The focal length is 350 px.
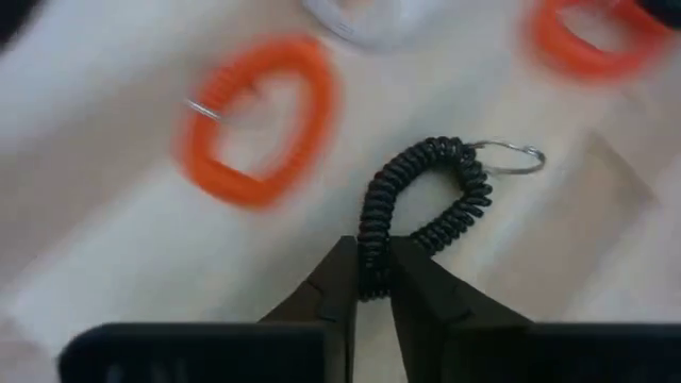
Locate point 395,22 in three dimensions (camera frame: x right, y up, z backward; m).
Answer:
(0.016, 0.054, -0.107)

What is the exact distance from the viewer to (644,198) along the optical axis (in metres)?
0.116

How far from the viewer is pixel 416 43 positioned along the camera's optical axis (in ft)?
0.354

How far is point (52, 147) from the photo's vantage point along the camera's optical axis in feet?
0.301

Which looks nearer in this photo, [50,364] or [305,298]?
[305,298]

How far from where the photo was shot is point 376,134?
0.342ft

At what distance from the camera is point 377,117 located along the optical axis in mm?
105

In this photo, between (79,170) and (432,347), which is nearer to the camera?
(432,347)

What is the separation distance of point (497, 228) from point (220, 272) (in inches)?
3.30

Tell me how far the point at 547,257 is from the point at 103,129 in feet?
0.450

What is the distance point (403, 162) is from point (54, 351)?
0.106 meters

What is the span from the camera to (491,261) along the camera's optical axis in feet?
0.349

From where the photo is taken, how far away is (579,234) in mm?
111

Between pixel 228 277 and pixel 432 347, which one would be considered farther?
pixel 228 277

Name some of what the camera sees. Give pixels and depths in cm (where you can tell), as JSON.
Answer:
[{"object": "metal ring", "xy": [513, 160]}, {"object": "black spring keychain", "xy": [426, 197], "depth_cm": 10.6}]

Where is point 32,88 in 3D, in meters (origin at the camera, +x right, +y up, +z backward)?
(-0.084, 0.029, -0.092)

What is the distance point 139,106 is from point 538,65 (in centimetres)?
12.5

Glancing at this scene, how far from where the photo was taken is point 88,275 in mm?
91
